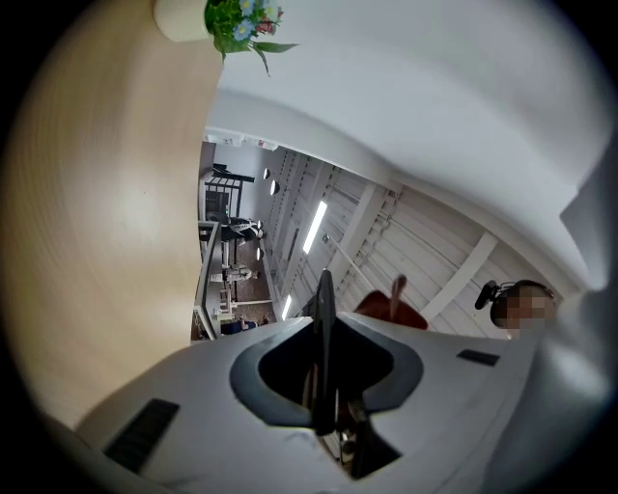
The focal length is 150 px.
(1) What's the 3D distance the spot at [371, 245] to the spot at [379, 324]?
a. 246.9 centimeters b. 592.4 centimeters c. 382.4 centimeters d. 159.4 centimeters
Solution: a
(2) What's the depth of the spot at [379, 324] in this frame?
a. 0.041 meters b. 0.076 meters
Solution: b
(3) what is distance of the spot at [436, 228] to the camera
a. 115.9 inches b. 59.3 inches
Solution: b
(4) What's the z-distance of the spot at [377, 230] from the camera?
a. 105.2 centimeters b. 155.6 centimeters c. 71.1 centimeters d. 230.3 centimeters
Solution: d
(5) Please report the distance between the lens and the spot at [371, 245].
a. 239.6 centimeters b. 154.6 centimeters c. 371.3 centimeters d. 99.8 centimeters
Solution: a
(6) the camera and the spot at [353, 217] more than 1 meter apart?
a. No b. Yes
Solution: b
